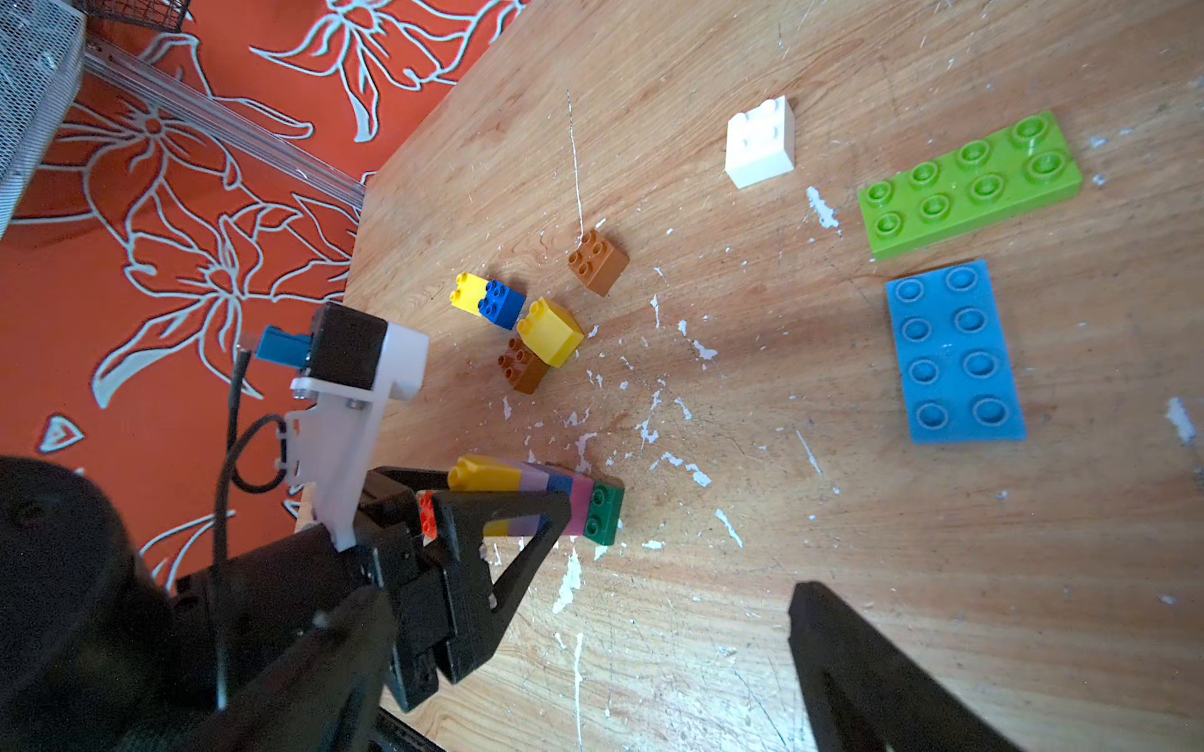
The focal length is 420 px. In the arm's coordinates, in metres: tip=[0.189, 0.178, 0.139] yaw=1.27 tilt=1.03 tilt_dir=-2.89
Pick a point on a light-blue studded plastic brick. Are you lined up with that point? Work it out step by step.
Light-blue studded plastic brick: at (959, 387)
Going straight down, the gripper lands at: (786, 573)
Gap right in the image ≈ 0.075 m
Gap up in the image ≈ 0.063 m
Image right, in the arm's axes = (cos(yaw), sin(yaw)) = (cos(1.27), sin(1.27)) = (0.296, 0.955)
Image up, in the arm's axes = (-sin(yaw), cos(yaw)) = (-0.955, 0.296)
Move = gap right × image right + gap up × image up = 0.075 × (0.296, 0.955) + 0.063 × (-0.955, 0.296) = (-0.038, 0.090) m
New position = tip + move = (0.189, 0.178) + (-0.038, 0.090) = (0.151, 0.268) m
Length of the move = √((-0.038)² + 0.090²) = 0.098 m
Lined up (within 0.02 m)? 0.098 ≥ 0.02, so no
